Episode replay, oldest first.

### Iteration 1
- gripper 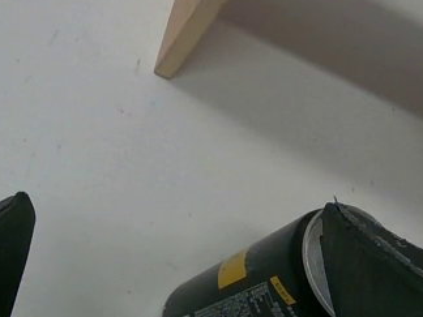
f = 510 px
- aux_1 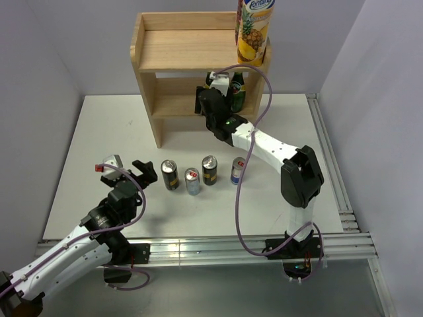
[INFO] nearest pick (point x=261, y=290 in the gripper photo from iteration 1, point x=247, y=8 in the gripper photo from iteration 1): Point x=261, y=290 in the gripper photo from iteration 1
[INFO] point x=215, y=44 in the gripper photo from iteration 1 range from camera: 17.1 in

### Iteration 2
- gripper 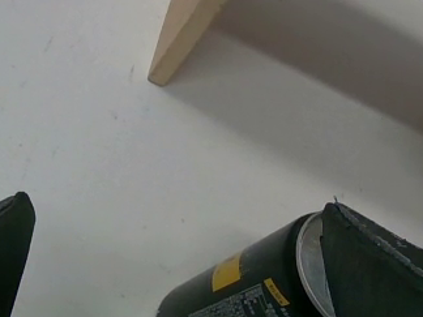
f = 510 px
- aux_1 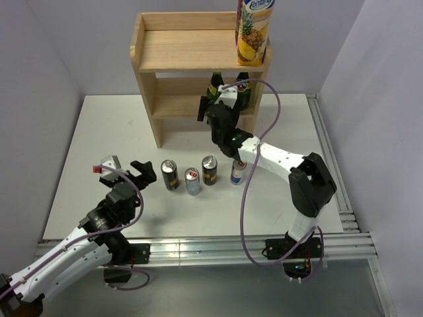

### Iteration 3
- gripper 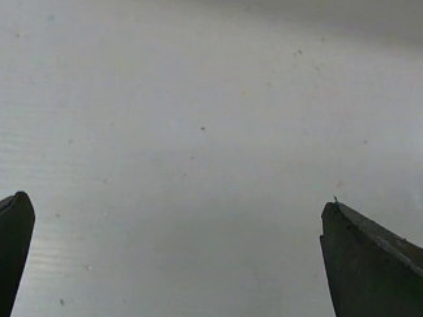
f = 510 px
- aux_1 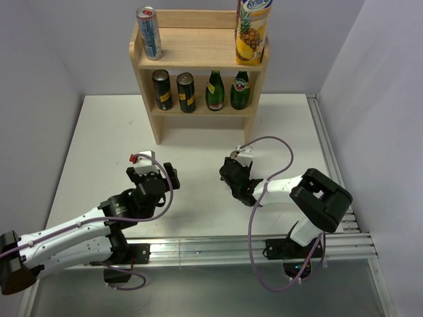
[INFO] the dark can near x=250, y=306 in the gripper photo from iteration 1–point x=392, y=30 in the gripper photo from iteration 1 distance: 17.0 in
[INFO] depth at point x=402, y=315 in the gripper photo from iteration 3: 3.7 in
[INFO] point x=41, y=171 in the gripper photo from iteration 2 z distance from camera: 12.9 in
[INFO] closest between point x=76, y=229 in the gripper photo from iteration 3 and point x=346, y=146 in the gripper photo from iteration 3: Point x=76, y=229 in the gripper photo from iteration 3
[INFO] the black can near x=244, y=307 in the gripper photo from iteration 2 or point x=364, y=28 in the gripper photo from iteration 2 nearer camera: The black can near x=244, y=307 in the gripper photo from iteration 2
